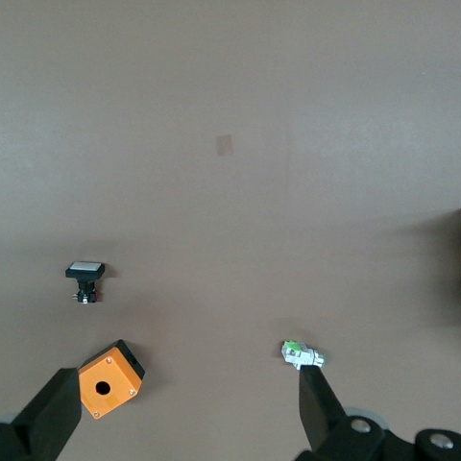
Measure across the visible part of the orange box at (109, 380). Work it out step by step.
Actual span: about 8.0 cm
Endpoints: (93, 356), (123, 402)
Span in the image = sqrt((123 - 93)^2 + (402 - 356)^2) = 55 px
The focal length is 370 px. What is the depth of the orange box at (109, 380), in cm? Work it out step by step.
Depth = focal length * actual span / span in the image = 370 * 8.0 / 55 = 53.8 cm
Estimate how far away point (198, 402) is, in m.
0.61
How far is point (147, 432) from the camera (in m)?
0.61
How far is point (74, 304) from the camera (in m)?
0.59
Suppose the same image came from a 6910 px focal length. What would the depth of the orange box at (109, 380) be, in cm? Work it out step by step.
Depth = focal length * actual span / span in the image = 6910 * 8.0 / 55 = 1005.1 cm
